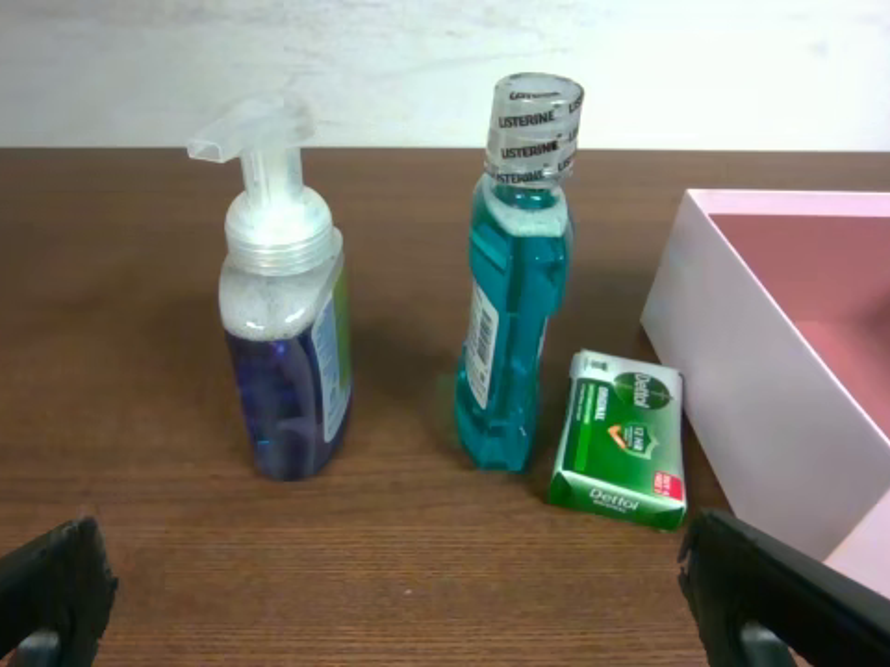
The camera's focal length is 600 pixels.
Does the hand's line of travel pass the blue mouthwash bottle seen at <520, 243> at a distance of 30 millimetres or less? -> No.
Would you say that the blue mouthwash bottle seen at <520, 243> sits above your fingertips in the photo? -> Yes.
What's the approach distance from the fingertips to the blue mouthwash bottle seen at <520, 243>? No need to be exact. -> About 15 centimetres, forward only.
